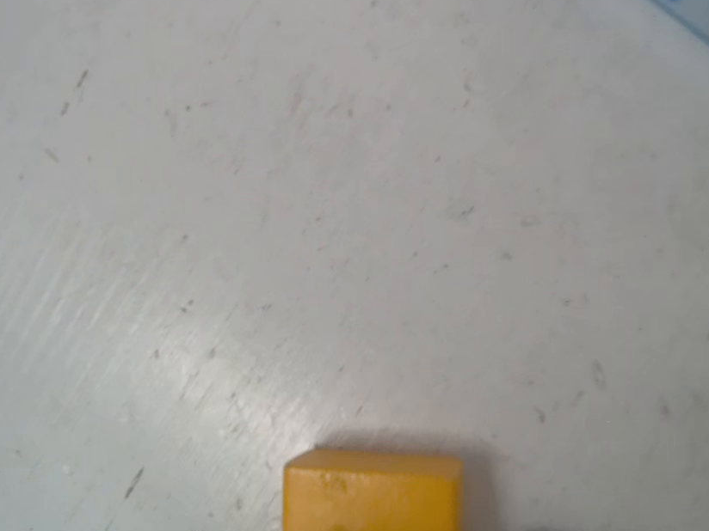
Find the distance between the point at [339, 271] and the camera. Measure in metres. about 0.107 metres
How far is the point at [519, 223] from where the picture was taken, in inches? about 4.0 inches
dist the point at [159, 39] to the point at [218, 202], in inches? about 1.4 inches
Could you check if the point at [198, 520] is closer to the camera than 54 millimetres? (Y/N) N
